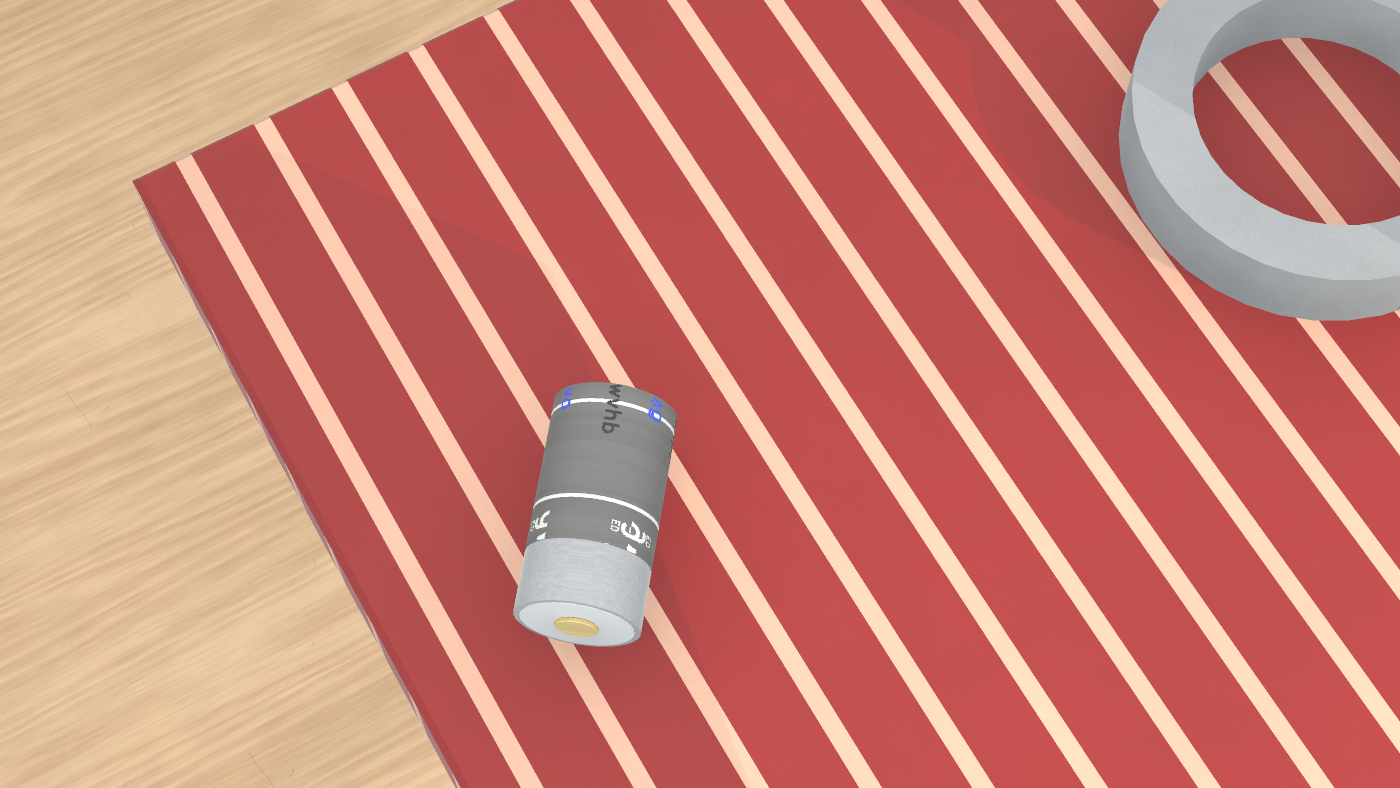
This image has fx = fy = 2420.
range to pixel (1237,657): 62.7 cm
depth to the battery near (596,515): 60.9 cm
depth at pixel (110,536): 140.0 cm
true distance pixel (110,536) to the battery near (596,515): 85.3 cm
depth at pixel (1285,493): 64.6 cm
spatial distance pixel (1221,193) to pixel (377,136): 23.8 cm
